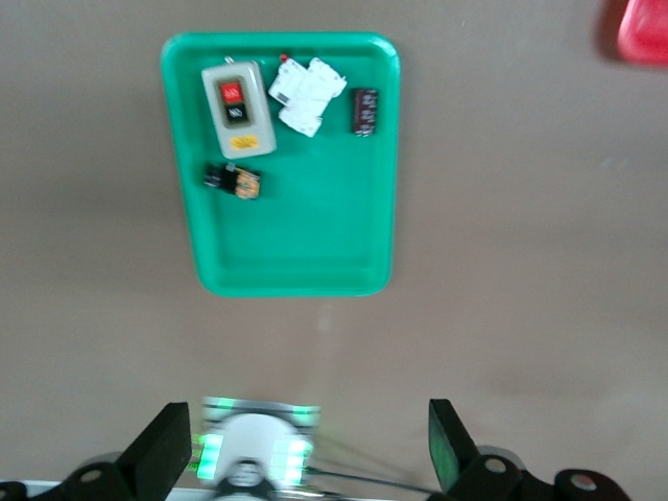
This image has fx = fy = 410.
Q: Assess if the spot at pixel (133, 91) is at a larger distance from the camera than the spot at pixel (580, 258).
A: no
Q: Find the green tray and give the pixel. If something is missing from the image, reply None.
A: (303, 240)
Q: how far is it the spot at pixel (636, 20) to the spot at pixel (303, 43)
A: roughly 36.7cm
